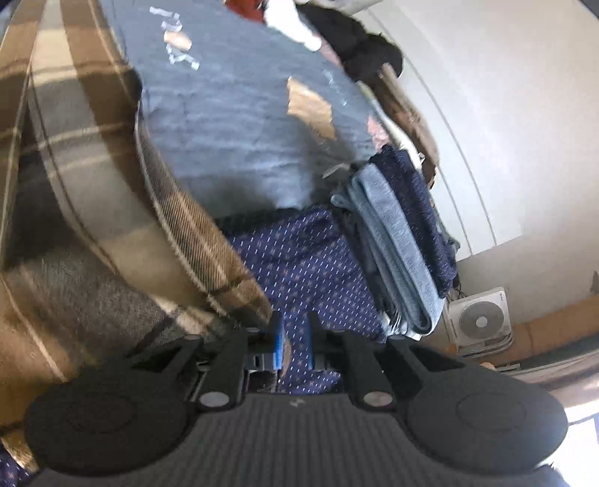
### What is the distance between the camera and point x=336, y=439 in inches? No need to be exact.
2 inches

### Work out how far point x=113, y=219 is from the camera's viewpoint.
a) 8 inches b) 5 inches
a) 8 inches

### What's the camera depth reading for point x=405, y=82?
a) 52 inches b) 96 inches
a) 52 inches

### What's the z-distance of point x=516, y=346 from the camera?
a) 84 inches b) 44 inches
b) 44 inches

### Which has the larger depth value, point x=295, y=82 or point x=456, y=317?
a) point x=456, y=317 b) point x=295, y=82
a) point x=456, y=317

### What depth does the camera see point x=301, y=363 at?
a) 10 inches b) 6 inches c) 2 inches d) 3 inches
a) 10 inches

